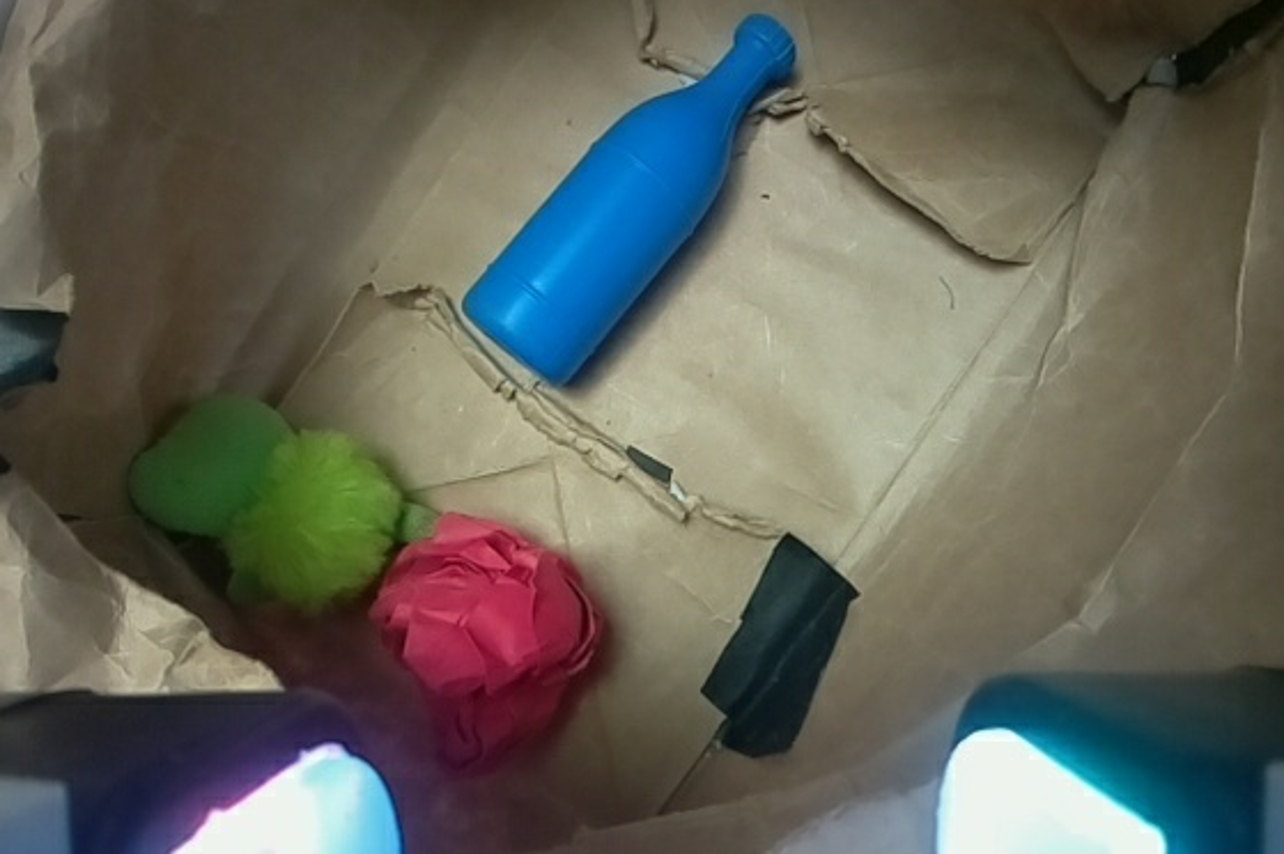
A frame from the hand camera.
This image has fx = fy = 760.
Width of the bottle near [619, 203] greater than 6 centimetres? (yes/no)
no
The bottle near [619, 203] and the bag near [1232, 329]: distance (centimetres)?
13 centimetres
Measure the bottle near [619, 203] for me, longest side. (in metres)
0.11 metres
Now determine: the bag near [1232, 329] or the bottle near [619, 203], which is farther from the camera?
the bottle
